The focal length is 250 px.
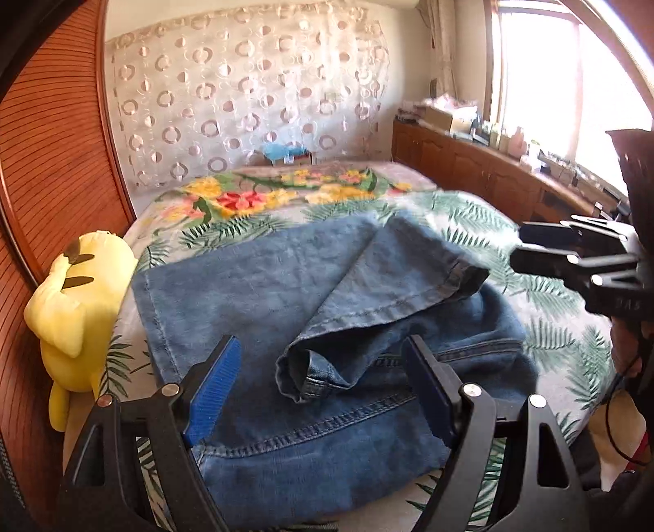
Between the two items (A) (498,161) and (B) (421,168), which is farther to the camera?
(B) (421,168)

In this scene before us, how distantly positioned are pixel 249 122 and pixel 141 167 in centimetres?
95.2

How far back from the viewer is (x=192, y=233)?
14.29 inches

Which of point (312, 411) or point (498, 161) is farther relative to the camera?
point (498, 161)

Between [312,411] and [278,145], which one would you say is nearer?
[312,411]

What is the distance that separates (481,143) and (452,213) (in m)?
1.538

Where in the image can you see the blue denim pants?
(311, 327)

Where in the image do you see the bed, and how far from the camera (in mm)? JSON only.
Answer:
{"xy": [470, 213], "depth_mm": 411}

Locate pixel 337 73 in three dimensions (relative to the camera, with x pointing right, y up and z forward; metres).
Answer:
(0.124, 1.602, 1.538)

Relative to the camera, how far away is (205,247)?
0.332 meters

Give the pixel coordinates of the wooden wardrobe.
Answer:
(53, 164)

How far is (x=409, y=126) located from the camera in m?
1.755

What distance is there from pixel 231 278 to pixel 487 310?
22.4 cm

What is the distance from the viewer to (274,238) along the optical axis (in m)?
0.234

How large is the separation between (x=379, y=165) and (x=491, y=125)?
0.992m

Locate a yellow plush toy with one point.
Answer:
(78,311)

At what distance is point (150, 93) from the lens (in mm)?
1177

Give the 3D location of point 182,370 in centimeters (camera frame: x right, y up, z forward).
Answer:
(-10.0, -6.9, 15.4)

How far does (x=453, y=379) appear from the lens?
0.246 ft

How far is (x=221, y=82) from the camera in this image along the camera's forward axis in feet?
4.460

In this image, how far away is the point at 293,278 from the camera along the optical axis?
0.706 feet
